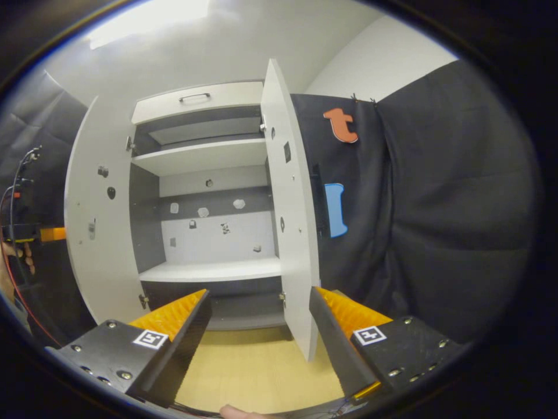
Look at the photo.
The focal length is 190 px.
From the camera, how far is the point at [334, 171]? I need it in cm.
Maybe 95.0cm.
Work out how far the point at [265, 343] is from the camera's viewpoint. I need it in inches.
It's about 21.1in away.
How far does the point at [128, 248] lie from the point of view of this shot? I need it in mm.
Somewhere near 430mm.
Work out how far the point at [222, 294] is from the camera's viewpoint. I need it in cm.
Somewhere near 79.4cm.
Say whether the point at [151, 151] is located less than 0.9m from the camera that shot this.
Yes.
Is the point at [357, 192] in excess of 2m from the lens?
No.
